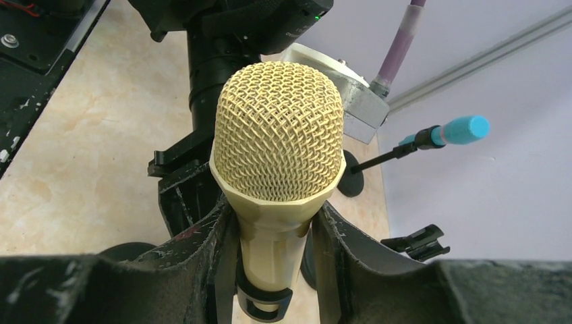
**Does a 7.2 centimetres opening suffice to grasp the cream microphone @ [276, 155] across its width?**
Yep.

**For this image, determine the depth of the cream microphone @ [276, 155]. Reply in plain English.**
The camera is 8.7 centimetres from the cream microphone @ [276, 155].

